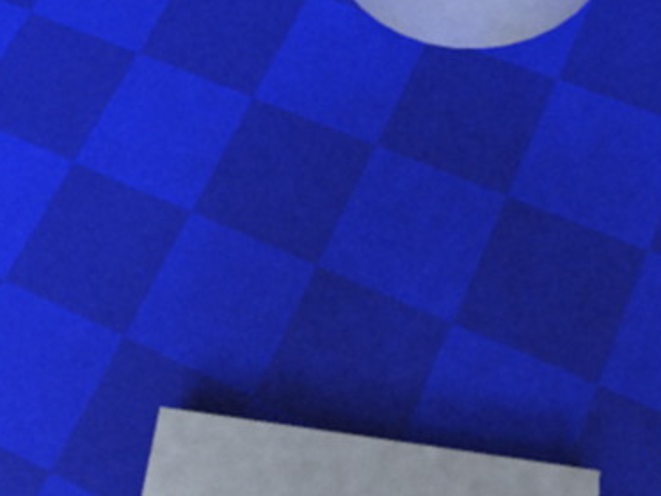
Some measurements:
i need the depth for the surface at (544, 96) 23.6 cm.
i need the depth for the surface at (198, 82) 24.4 cm.
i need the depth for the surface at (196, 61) 24.6 cm.
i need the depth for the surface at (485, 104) 23.6 cm.
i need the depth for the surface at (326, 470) 19.3 cm.
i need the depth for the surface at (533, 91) 23.7 cm.
